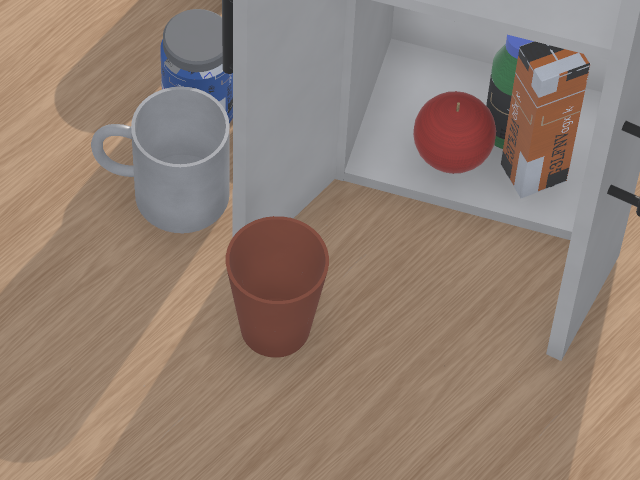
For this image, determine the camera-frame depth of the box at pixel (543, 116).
209 centimeters.
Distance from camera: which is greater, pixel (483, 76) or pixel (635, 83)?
Pixel (483, 76).
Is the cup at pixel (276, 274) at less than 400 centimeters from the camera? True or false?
True.
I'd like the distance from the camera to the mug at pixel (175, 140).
219 centimeters.
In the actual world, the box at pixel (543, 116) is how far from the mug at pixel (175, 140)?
33 centimeters.
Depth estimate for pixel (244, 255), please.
207 centimeters.
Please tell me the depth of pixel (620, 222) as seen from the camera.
209 centimeters.
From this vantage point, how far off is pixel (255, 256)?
209 centimeters.
